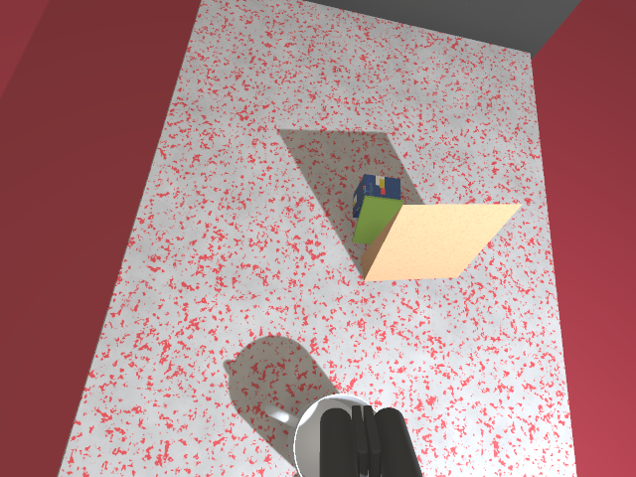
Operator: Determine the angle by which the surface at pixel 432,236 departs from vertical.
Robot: approx. 12 degrees
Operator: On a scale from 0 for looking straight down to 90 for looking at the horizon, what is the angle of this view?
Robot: approx. 24 degrees
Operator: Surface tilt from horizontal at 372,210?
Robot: approx. 60 degrees
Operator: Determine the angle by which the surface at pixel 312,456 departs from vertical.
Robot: approx. 90 degrees
